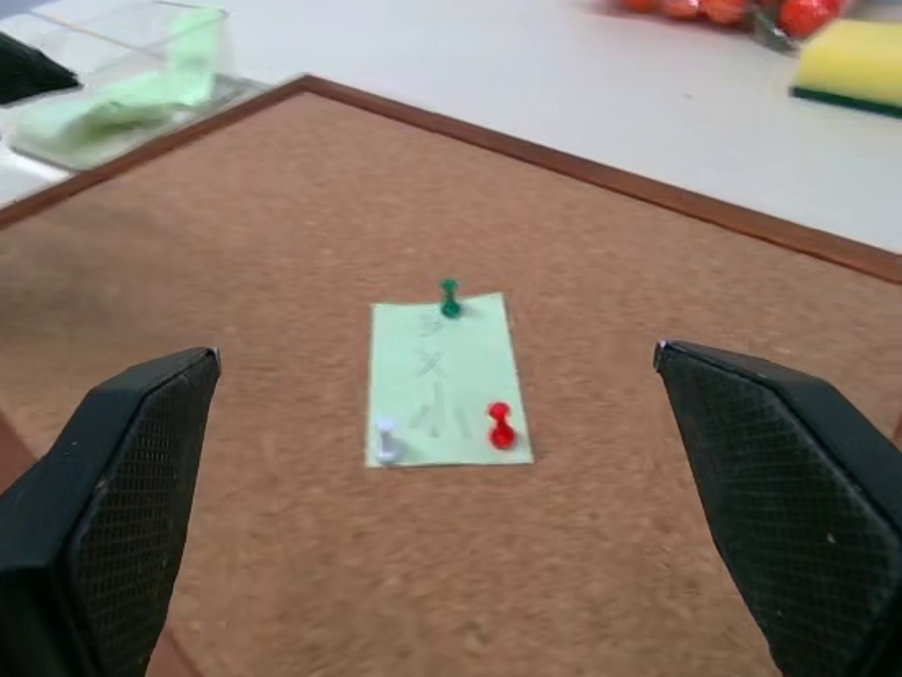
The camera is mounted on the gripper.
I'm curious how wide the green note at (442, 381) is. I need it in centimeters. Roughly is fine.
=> Just about 5 cm.
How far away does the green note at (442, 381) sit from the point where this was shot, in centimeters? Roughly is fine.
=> 22 cm, roughly.
